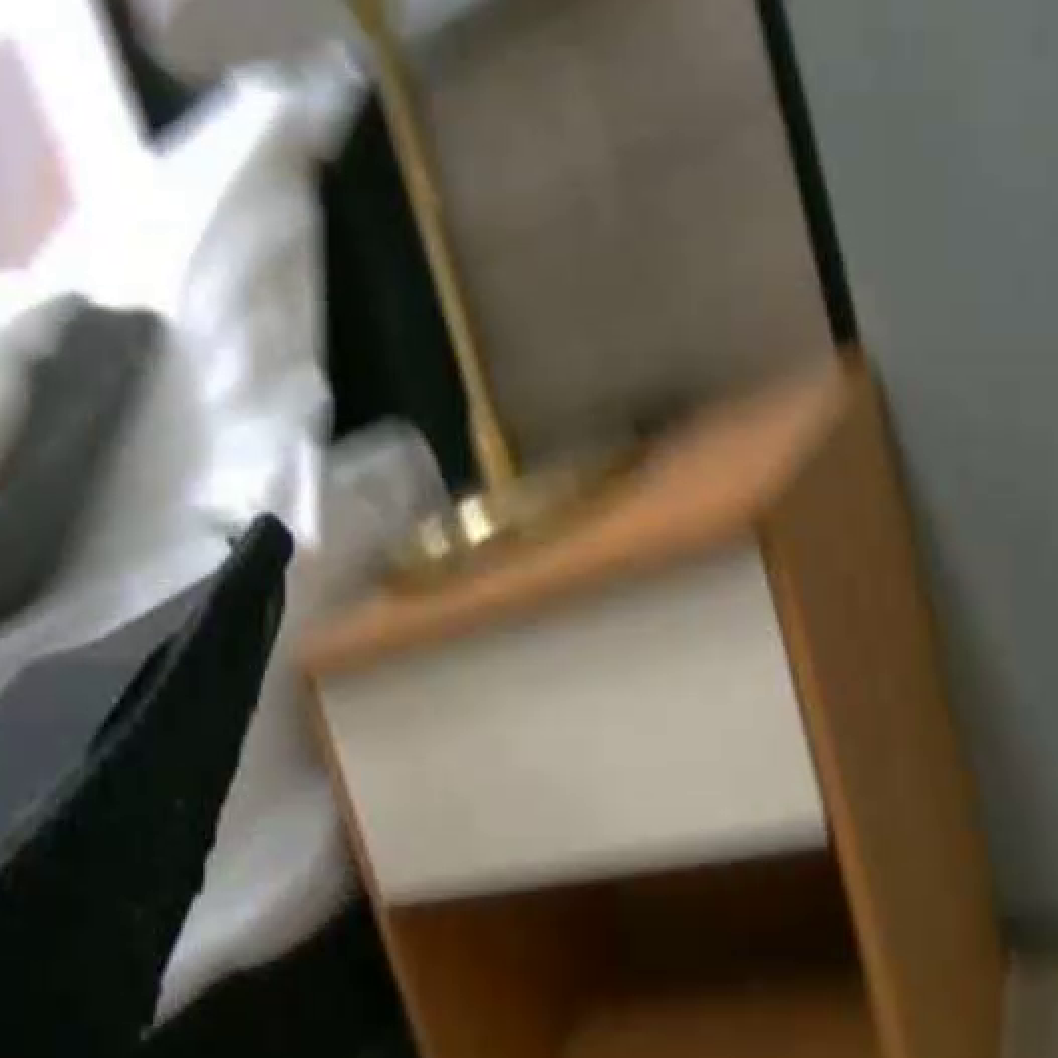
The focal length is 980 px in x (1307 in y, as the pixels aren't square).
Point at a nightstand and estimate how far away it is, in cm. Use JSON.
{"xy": [651, 773], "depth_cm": 60.0}
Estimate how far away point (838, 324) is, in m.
0.797
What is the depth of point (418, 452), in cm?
93.2
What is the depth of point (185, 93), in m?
0.983
